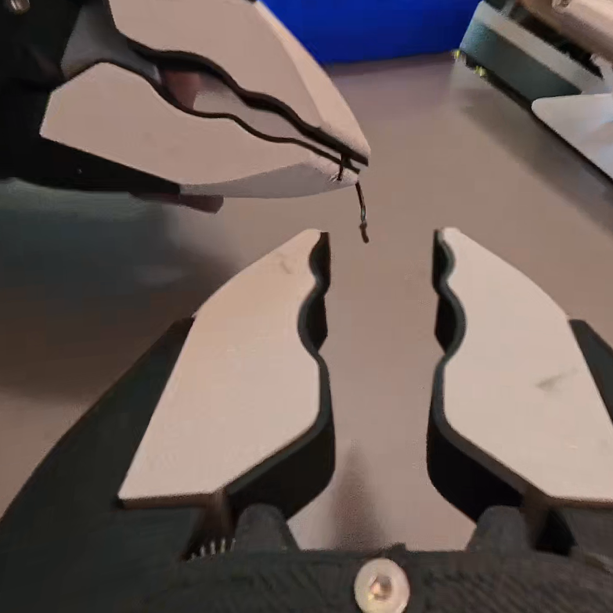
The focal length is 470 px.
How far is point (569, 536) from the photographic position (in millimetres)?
57

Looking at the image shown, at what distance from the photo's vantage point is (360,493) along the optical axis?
18.4 cm

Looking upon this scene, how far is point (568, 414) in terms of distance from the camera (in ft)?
0.230

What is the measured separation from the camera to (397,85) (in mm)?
393

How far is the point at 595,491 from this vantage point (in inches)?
2.37

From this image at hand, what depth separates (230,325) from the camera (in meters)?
0.096

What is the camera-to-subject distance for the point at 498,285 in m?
0.097

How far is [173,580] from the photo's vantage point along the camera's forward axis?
0.186 ft

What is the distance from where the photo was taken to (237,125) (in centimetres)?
14.1
